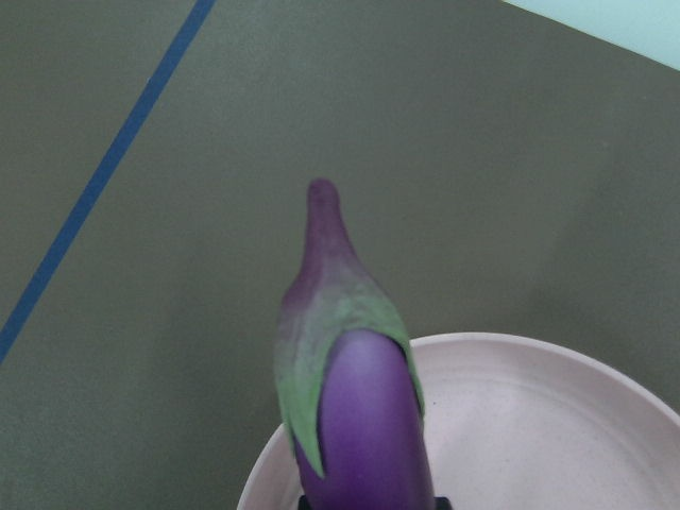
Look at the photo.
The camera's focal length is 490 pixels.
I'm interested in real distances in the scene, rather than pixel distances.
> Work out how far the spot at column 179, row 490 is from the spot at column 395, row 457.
around 17.0 cm
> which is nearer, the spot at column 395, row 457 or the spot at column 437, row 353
the spot at column 395, row 457
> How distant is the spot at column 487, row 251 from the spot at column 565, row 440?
around 8.4 cm
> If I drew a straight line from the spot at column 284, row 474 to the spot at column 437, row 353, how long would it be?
around 8.4 cm
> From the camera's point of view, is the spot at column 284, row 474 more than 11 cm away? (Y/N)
Y
